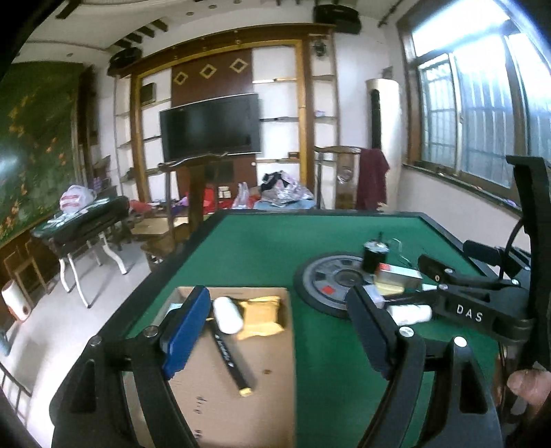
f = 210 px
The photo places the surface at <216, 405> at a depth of 0.6 ft.
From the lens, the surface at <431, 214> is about 4.7 ft away.
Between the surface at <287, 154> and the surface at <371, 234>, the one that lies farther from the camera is the surface at <287, 154>.
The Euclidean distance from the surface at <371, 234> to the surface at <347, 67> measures 6.9 ft.
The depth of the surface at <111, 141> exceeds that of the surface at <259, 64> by 1.2 ft.
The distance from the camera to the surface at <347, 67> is 5.4 ft.
